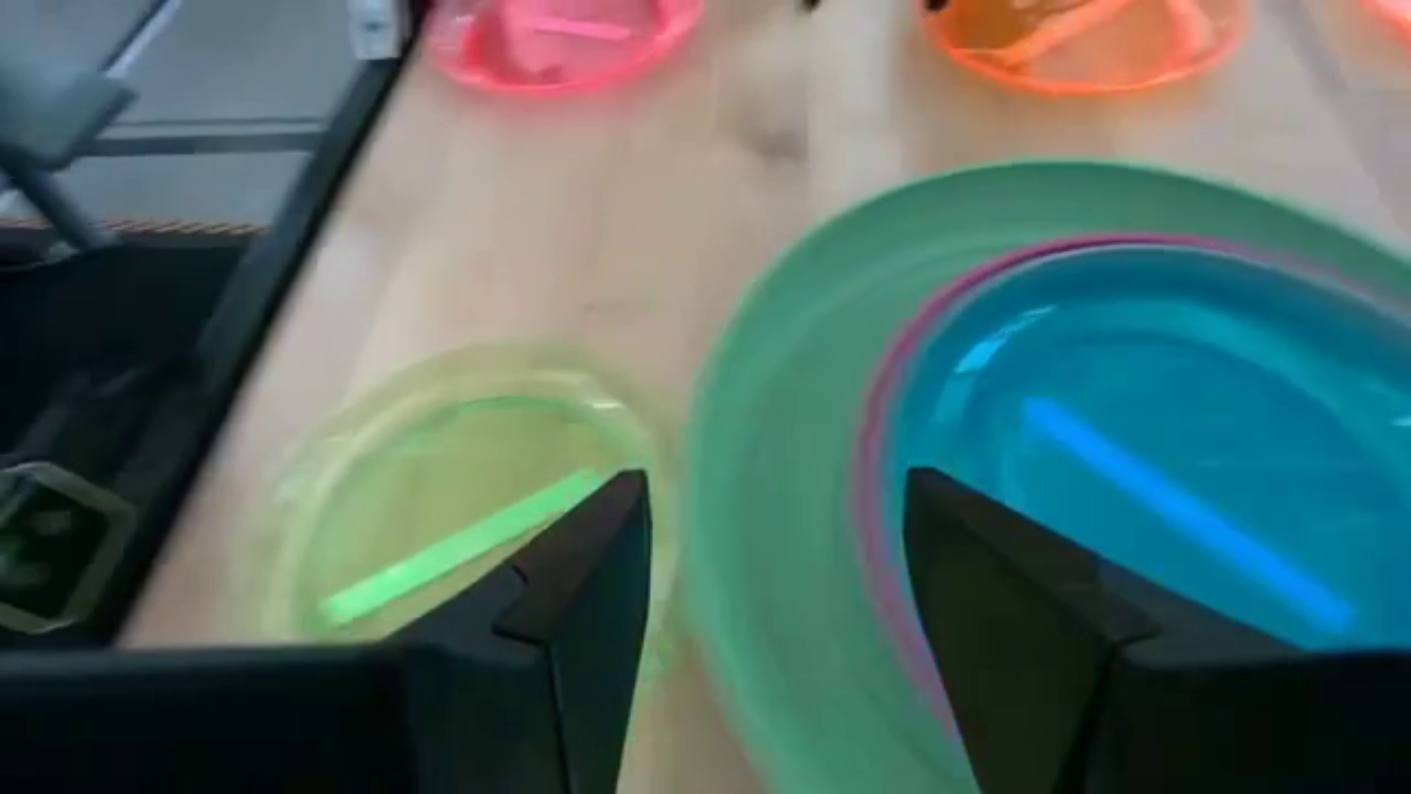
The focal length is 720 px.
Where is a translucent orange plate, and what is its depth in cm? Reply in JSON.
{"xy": [1046, 45], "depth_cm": 37.5}
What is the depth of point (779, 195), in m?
0.334
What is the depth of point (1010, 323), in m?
0.229
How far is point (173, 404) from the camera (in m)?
0.283
